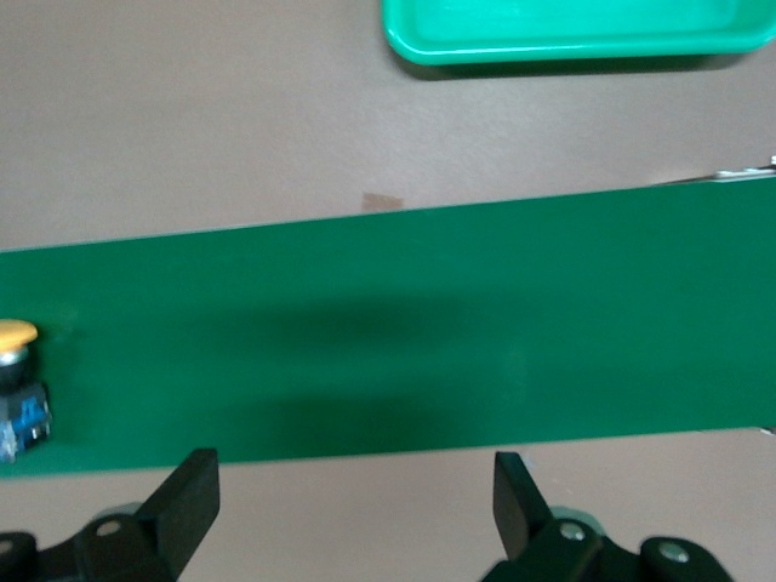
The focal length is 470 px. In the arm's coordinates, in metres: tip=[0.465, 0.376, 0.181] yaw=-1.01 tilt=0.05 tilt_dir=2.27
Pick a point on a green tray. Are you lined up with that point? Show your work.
Green tray: at (429, 30)
Where the gripper would land: (381, 367)
Offset right in the image ≈ 0.032 m
Offset up in the image ≈ 0.216 m
Image right, in the arm's axes = (cos(yaw), sin(yaw)) = (cos(-1.01), sin(-1.01)) = (0.532, -0.847)
Image up, in the arm's axes = (-sin(yaw), cos(yaw)) = (0.847, 0.532)
Move = offset right × image right + offset up × image up = 0.032 × (0.532, -0.847) + 0.216 × (0.847, 0.532) = (0.200, 0.088) m
Target = tip + move = (0.465, 0.376) + (0.200, 0.088) = (0.665, 0.464) m
Length of the move = √(0.200² + 0.088²) = 0.219 m
Lined up (within 0.02 m)? 0.219 ≥ 0.02, so no
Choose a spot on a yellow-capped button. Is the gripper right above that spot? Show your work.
Yellow-capped button: at (17, 332)
Where the gripper would land: (381, 367)
Offset right in the image ≈ -0.215 m
Offset up in the image ≈ 0.025 m
Image right, in the arm's axes = (cos(yaw), sin(yaw)) = (cos(-1.01), sin(-1.01)) = (0.532, -0.847)
Image up, in the arm's axes = (-sin(yaw), cos(yaw)) = (0.847, 0.532)
Move = offset right × image right + offset up × image up = -0.215 × (0.532, -0.847) + 0.025 × (0.847, 0.532) = (-0.093, 0.195) m
Target = tip + move = (0.465, 0.376) + (-0.093, 0.195) = (0.372, 0.571) m
Length of the move = √((-0.093)² + 0.195²) = 0.216 m
Lined up (within 0.02 m)? 0.216 ≥ 0.02, so no
